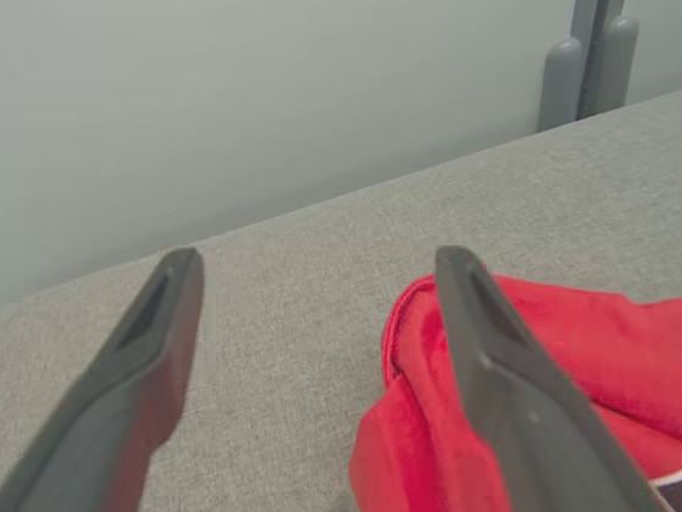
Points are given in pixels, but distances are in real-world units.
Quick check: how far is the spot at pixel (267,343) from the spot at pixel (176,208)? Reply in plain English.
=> Between the spot at pixel (267,343) and the spot at pixel (176,208), the distance is 37 centimeters.
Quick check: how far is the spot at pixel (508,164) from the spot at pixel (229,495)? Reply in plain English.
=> Between the spot at pixel (508,164) and the spot at pixel (229,495), the distance is 23 centimeters.
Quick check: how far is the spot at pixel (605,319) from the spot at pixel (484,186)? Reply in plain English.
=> Between the spot at pixel (605,319) and the spot at pixel (484,186), the distance is 13 centimeters.
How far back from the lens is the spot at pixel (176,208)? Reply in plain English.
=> The estimated depth of the spot at pixel (176,208) from the camera is 63 centimeters.
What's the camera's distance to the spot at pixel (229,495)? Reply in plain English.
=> From the lens, the spot at pixel (229,495) is about 25 centimeters away.
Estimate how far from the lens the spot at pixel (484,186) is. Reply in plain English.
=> The camera is separated from the spot at pixel (484,186) by 34 centimeters.
